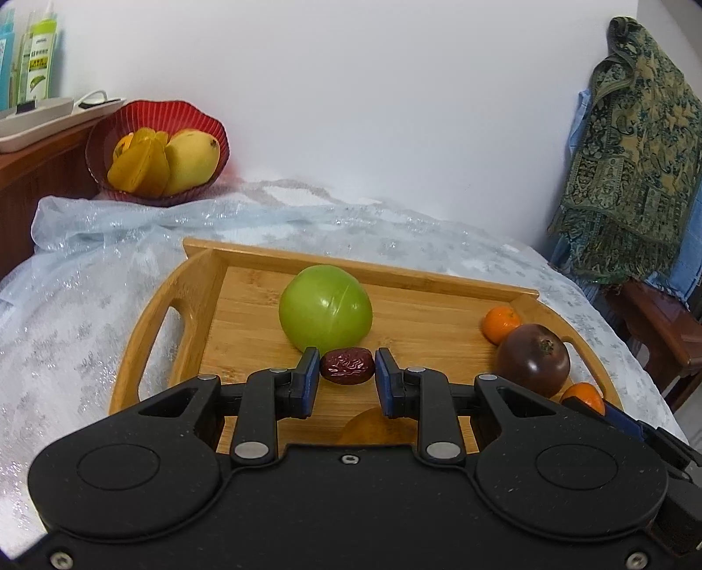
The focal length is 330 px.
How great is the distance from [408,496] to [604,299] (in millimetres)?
826

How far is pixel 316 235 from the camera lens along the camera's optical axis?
39.0 cm

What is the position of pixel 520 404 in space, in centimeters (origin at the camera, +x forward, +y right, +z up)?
(8.2, 5.1, -3.8)

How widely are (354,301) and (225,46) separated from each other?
1.694 ft

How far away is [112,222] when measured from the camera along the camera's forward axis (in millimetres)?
275

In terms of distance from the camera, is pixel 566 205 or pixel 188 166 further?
pixel 566 205

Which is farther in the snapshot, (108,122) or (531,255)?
(531,255)

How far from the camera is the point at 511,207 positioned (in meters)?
0.68

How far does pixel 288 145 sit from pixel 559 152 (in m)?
0.60

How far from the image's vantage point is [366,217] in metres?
0.47

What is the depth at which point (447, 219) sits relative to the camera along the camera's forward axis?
0.68 metres

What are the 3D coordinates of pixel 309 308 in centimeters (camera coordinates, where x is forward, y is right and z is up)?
(19.3, -2.4, -1.9)

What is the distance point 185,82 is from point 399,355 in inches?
22.13

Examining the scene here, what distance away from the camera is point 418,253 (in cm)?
41.8

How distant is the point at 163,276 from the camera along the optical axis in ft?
0.83

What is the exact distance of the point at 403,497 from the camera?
4.8 centimetres

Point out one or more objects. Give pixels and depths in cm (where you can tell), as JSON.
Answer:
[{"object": "purple fruit", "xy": [533, 360], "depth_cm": 21.1}, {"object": "wooden tray", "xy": [246, 316], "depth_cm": 23.6}, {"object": "small tangerine", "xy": [501, 323], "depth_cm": 26.8}, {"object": "wooden cabinet", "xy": [40, 176]}, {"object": "red bowl", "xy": [170, 115], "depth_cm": 42.9}, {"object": "dark red date", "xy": [347, 372], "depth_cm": 14.1}]

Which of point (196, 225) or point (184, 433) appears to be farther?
point (196, 225)
